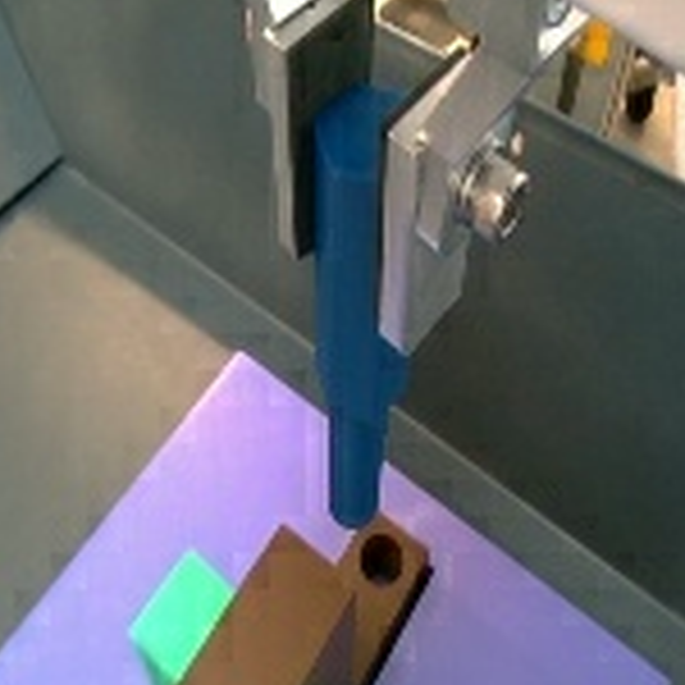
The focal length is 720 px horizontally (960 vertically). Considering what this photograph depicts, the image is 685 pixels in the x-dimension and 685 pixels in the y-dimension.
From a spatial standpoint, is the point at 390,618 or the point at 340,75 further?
the point at 390,618

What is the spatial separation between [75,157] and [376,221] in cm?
44.2

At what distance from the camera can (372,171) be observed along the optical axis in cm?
13.2

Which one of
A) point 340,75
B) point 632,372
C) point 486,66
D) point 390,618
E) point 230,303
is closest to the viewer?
point 486,66

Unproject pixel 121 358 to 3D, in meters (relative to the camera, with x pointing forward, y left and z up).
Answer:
(0.437, 0.137, -0.008)

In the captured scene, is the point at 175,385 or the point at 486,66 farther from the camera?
the point at 175,385

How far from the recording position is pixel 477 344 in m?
0.372

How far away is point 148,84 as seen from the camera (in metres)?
0.444

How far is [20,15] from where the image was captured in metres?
0.499

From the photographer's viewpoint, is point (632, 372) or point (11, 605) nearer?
point (632, 372)

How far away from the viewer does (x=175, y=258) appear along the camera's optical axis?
484mm

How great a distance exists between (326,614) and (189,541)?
12.0 centimetres

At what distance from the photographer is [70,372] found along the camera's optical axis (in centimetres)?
43.1

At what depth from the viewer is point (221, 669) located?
20.3 centimetres

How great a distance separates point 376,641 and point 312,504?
0.201ft

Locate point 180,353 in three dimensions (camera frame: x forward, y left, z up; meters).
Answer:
(0.441, 0.101, -0.006)

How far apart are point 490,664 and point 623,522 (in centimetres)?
11.3

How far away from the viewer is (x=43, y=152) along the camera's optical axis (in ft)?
1.715

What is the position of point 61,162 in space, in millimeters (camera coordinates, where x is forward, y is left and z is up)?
(533, 209, 100)

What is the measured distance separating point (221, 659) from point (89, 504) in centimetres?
20.7

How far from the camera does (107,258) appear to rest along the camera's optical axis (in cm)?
48.2

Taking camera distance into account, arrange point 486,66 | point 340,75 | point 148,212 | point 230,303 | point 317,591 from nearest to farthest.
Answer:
point 486,66 → point 340,75 → point 317,591 → point 230,303 → point 148,212

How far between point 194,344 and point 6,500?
0.128 meters
